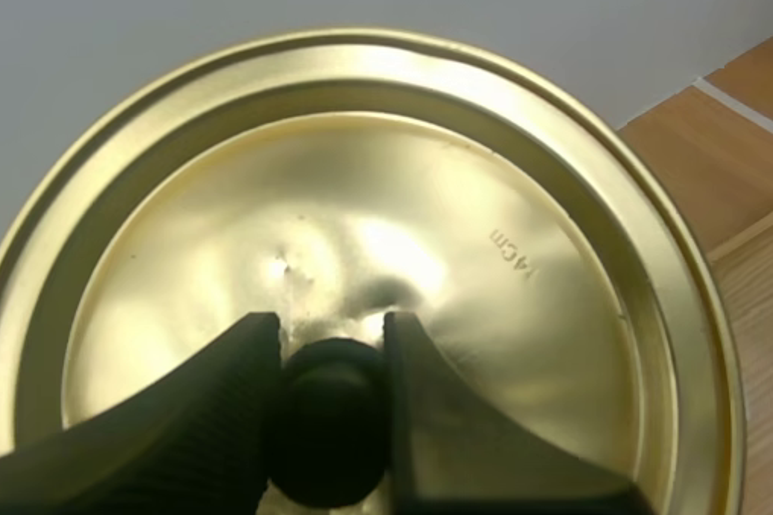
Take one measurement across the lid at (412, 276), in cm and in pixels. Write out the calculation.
Actual size ≈ 16.1 cm
Endpoints: (11, 230), (722, 313)
Apparent size = √((722 - 11)² + (313 - 230)²) = 716 px
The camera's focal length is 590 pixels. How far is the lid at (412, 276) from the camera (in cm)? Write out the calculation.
Depth = focal length × actual size / apparent size = 590 × 16.1 / 716 = 13.3 cm
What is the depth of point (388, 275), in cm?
13.9
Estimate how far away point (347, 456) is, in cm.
10.7
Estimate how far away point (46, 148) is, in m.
0.304
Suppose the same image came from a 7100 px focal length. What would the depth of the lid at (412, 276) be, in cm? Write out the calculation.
Depth = focal length × actual size / apparent size = 7100 × 16.1 / 716 = 159.7 cm
